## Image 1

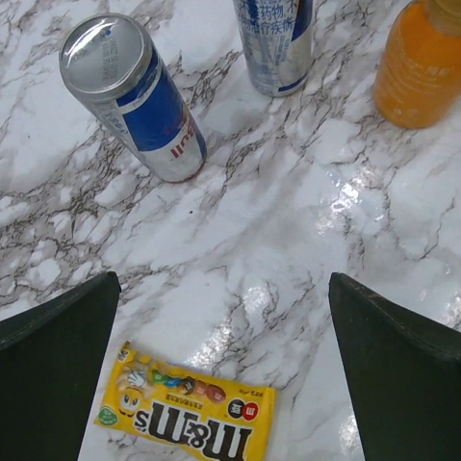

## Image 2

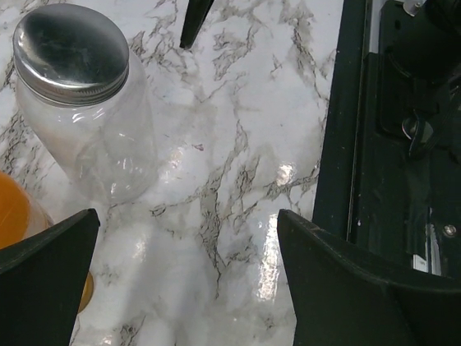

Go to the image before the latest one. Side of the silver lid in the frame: left.
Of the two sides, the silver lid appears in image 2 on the left.
